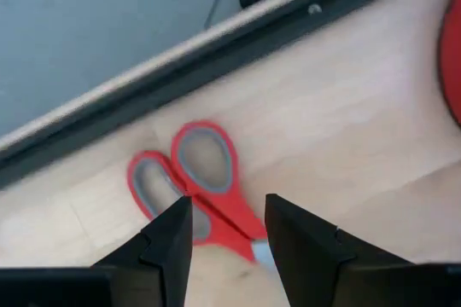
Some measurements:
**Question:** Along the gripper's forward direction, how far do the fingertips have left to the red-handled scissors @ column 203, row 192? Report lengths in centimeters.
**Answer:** 6.3 centimeters

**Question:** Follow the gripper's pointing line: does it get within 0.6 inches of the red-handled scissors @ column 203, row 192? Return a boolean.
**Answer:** False

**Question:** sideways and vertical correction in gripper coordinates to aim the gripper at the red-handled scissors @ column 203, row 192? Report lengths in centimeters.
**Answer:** Left: 0.9 centimeters, then down: 2.7 centimeters

